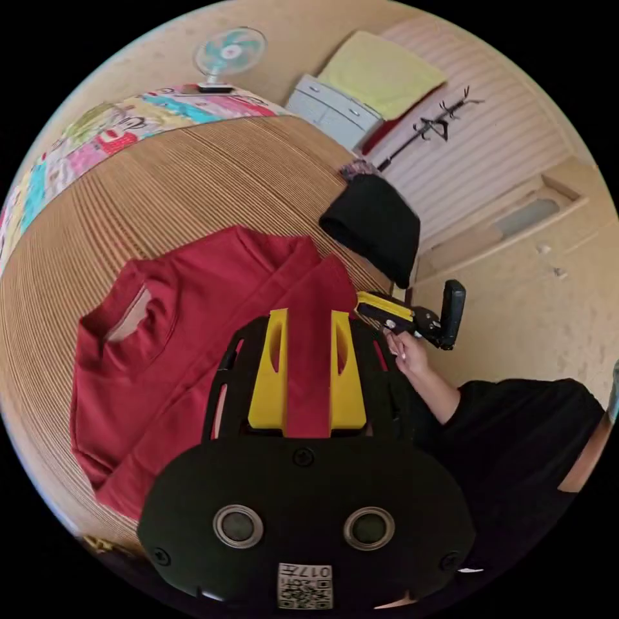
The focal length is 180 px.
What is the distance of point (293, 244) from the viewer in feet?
1.574

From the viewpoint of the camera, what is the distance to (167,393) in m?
0.273
